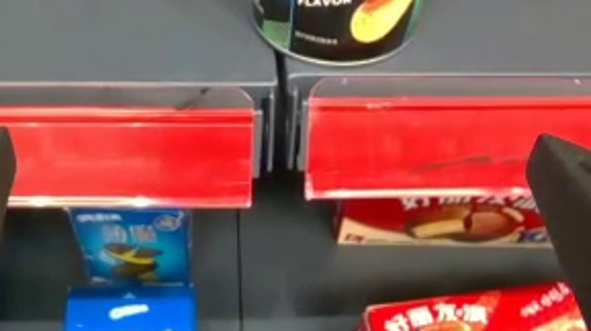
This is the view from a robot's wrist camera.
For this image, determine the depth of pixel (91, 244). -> It's 21.8 inches away.
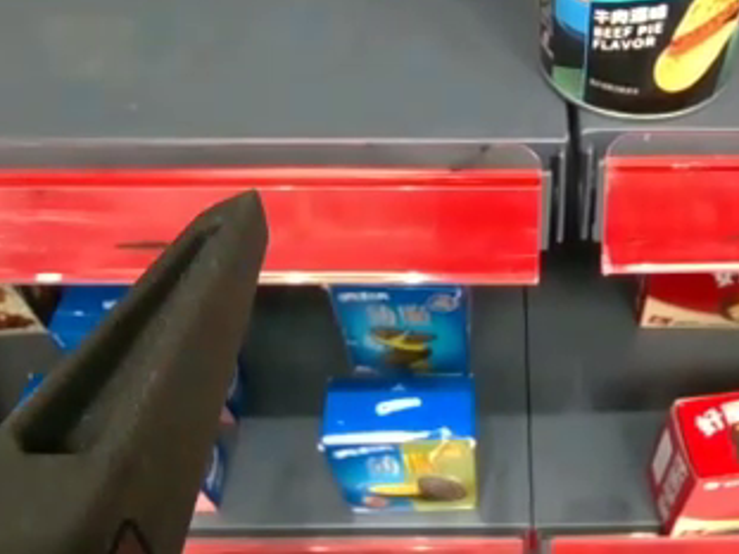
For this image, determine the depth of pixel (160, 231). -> It's 10.6 inches away.
